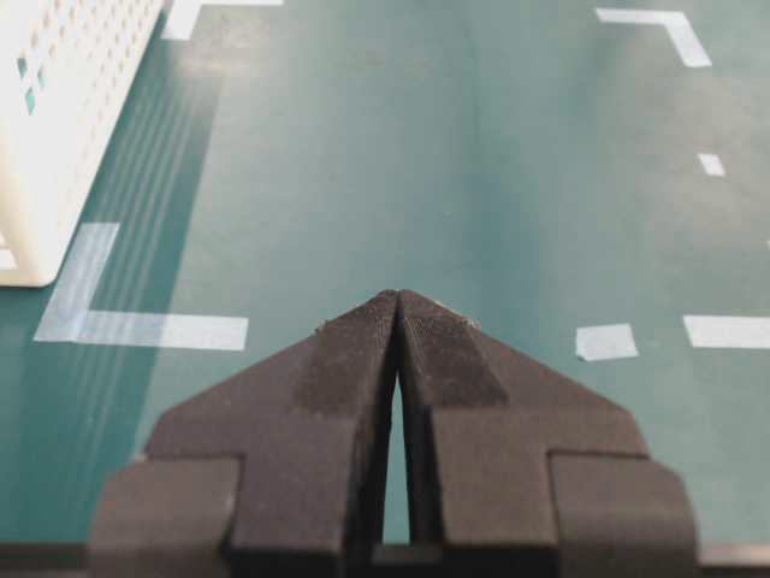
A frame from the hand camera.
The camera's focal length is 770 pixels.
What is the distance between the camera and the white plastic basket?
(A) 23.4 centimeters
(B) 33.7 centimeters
(B) 33.7 centimeters
